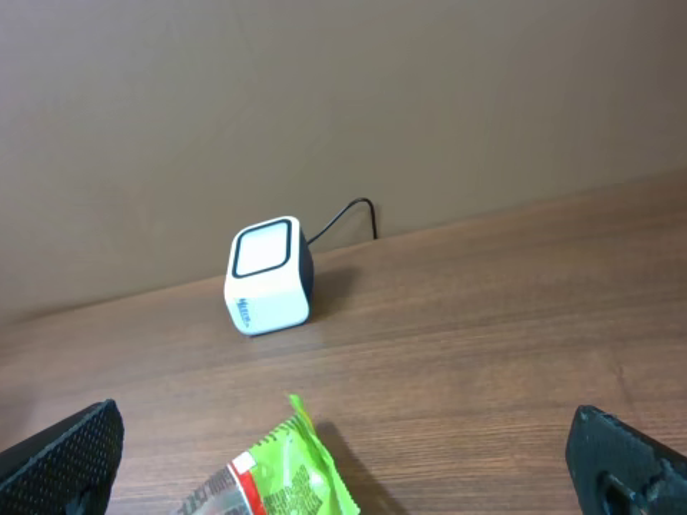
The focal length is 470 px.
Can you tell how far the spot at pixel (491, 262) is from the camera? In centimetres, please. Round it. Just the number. 49
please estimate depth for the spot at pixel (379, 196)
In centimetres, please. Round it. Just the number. 61
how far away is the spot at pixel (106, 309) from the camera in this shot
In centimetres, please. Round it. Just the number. 75
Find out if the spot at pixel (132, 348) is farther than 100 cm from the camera nope
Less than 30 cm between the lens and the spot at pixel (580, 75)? nope
